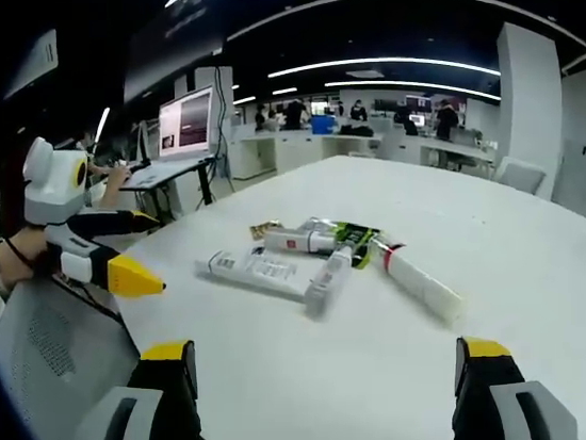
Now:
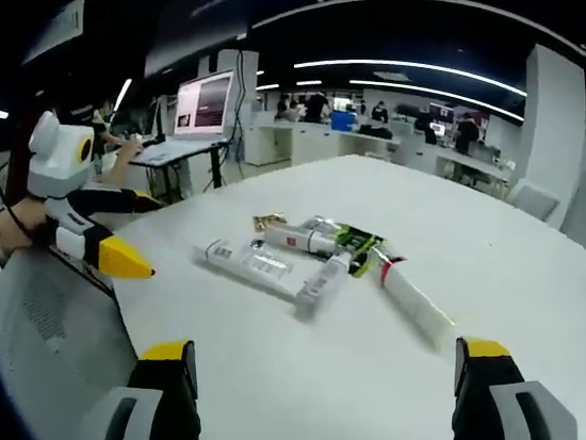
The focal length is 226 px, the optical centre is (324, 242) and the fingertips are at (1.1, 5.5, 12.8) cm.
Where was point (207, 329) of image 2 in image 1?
[214, 338]
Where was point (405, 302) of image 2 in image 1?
[411, 286]
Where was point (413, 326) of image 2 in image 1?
[421, 306]
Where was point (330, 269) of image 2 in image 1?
[334, 264]
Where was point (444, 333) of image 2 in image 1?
[452, 308]
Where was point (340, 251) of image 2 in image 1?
[340, 247]
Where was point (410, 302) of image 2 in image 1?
[417, 285]
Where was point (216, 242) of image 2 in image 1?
[218, 254]
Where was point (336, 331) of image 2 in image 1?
[347, 323]
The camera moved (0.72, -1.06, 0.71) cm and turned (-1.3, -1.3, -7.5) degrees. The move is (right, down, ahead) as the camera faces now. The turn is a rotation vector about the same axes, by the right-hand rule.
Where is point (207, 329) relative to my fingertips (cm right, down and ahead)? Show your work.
In image 1: (214, 338)
Lens distortion: too large to triangulate
Estimated depth: about 21.9 cm
Right of the camera: about -13.3 cm
Down from the camera: about 9.9 cm
From the fingertips = (right, down, depth) - fingertips = (-13.3, 9.9, 21.9) - (1.1, 5.5, 12.8) = (-14.4, 4.4, 9.1) cm
Between the fingers? no
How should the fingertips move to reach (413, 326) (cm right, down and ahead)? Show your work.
In image 1: (421, 306)
Lens distortion: too large to triangulate
Estimated depth: about 24.7 cm
Right of the camera: about 10.9 cm
Down from the camera: about 10.3 cm
From the fingertips = (right, down, depth) - fingertips = (10.9, 10.3, 24.7) - (1.1, 5.5, 12.8) = (9.8, 4.8, 11.9) cm
Between the fingers? no
